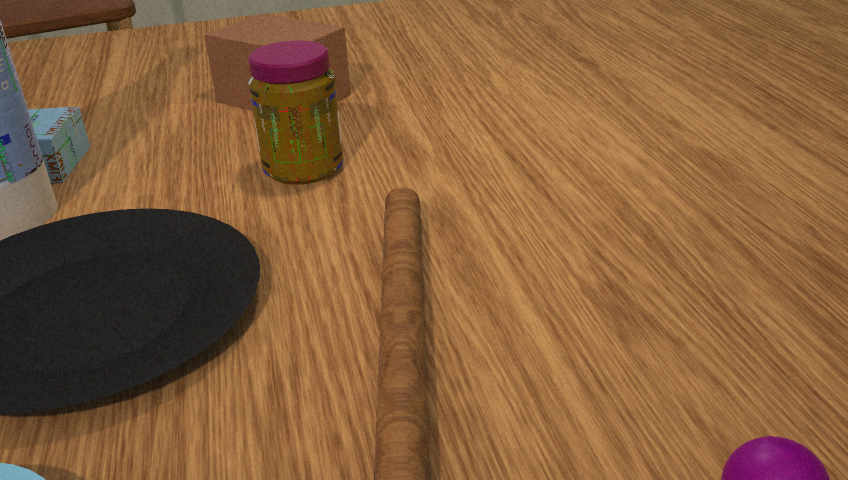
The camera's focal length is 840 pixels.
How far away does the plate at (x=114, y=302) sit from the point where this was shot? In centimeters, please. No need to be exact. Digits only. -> 52
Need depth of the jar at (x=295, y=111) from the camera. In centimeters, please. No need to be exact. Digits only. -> 62
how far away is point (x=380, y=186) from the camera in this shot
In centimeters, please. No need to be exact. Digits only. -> 65
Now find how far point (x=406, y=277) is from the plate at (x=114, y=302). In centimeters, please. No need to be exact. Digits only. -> 19
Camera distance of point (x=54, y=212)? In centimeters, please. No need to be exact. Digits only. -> 64
